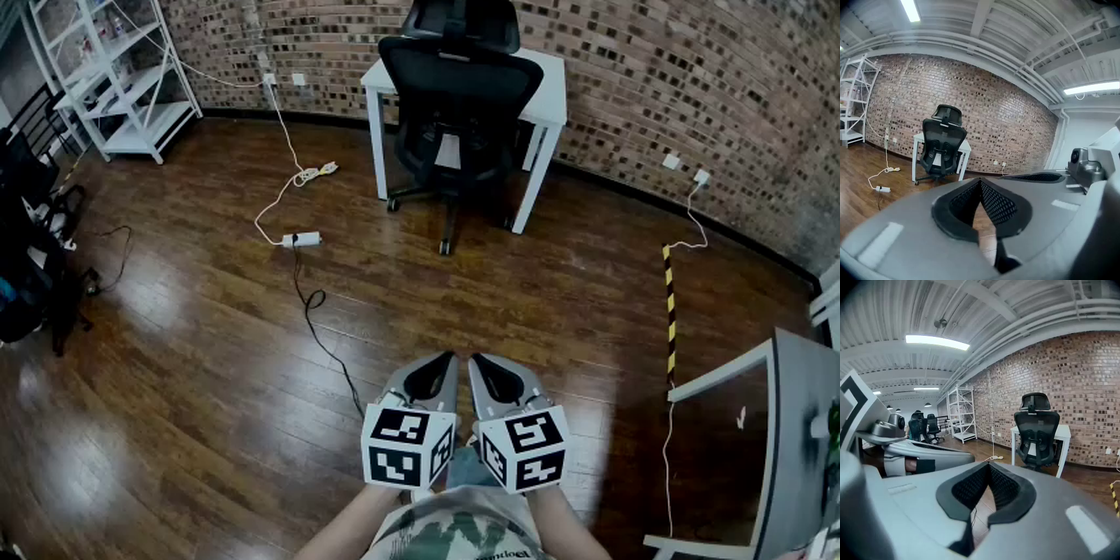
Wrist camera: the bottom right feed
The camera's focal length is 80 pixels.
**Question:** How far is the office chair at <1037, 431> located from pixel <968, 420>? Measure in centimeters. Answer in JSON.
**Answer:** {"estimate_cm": 287.9}

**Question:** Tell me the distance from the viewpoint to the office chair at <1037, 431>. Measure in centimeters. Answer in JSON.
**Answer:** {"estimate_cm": 80.3}

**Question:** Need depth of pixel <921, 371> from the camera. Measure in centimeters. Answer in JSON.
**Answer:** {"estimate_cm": 272.9}

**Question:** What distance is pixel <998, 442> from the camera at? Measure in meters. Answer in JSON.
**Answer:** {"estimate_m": 2.254}

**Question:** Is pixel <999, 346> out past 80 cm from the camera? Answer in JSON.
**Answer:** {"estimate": true}

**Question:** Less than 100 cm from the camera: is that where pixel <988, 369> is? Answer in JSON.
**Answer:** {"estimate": false}

